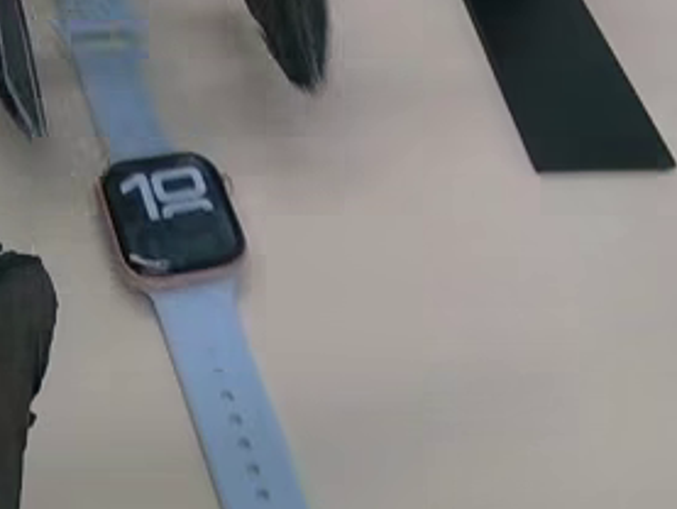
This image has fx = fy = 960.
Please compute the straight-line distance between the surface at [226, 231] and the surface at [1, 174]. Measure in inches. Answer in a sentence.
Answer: In the real scene, the surface at [226, 231] and the surface at [1, 174] are separated by 2.5 in, point to point.
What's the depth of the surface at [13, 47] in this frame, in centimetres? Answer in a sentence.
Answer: In camera coordinates, the surface at [13, 47] has a depth of 23.3 cm.
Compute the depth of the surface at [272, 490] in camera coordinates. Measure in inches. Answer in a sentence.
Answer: The surface at [272, 490] is at a depth of 9.0 in.
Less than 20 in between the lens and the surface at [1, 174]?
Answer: Yes.
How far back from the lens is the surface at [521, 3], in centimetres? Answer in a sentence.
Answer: In camera coordinates, the surface at [521, 3] has a depth of 35.9 cm.
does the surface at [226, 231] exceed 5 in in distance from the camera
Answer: Yes.
